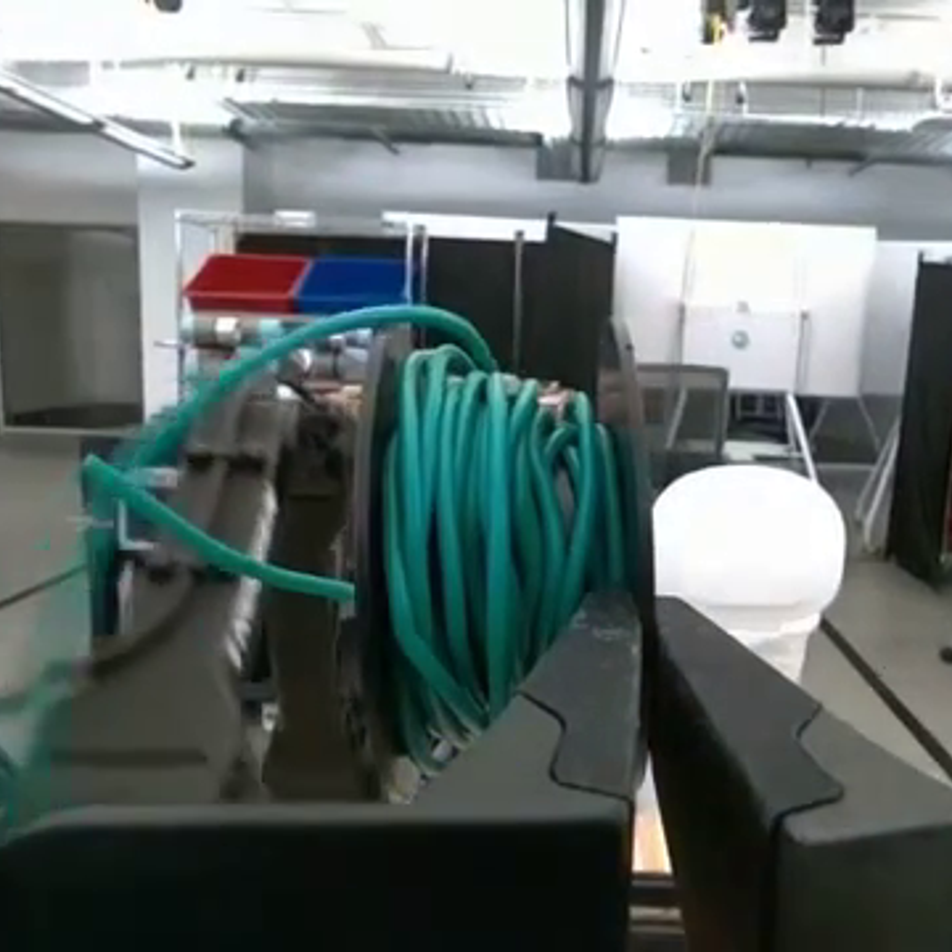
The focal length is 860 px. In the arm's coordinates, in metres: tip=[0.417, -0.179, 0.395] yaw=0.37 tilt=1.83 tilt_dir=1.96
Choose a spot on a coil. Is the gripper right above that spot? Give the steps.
Coil: at (479, 530)
Spot straight below the gripper: (644, 627)
Error right in the picture ~ -0.022 m
Error up in the picture ~ 0.007 m
Picture right, in the arm's axes = (cos(yaw), sin(yaw)) = (cos(0.37), sin(0.37)) = (0.932, 0.362)
Picture up, in the arm's axes = (-sin(yaw), cos(yaw)) = (-0.362, 0.932)
Move = error right * picture right + error up * picture up = -0.022 * (0.932, 0.362) + 0.007 * (-0.362, 0.932) = (-0.023, -0.001) m
Target = tip + move = (0.417, -0.179) + (-0.023, -0.001) = (0.394, -0.180) m
Distance to move = sqrt((-0.023)**2 + (-0.001)**2) = 0.023 m
Lined up (within 0.02 m)? 0.023 >= 0.02, so no
